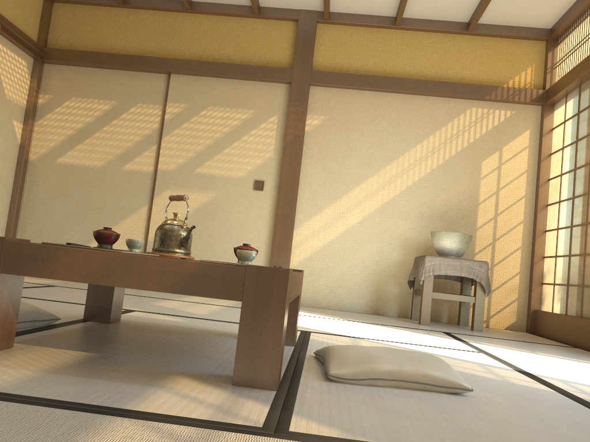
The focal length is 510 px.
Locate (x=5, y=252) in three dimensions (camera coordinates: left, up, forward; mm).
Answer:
(877, -97, 1547)

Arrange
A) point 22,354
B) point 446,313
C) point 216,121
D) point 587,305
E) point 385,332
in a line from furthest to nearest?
1. point 216,121
2. point 446,313
3. point 587,305
4. point 385,332
5. point 22,354

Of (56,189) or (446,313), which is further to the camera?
(56,189)

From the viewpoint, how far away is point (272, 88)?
17.2 feet

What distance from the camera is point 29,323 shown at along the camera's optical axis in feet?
6.72

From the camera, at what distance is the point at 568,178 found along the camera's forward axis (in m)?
4.51

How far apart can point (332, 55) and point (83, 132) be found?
107 inches

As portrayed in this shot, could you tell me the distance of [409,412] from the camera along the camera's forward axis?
1393 mm

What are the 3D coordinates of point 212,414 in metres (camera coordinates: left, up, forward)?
(0.19, -0.45, 1.17)

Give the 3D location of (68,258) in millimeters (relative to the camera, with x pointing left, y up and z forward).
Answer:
(679, -112, 1535)

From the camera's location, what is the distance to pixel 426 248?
5.00 m

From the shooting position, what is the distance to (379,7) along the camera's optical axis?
16.5ft

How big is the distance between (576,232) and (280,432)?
3.98 metres

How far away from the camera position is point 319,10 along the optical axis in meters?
5.22

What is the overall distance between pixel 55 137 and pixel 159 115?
113 centimetres

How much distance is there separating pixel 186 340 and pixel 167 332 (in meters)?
0.20

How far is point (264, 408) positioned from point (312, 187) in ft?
12.9

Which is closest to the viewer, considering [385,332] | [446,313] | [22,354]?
[22,354]

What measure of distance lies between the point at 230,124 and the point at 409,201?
6.45 feet

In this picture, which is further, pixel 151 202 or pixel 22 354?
pixel 151 202

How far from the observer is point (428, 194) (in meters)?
5.05

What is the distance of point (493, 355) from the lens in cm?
279

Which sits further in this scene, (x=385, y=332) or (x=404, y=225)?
(x=404, y=225)
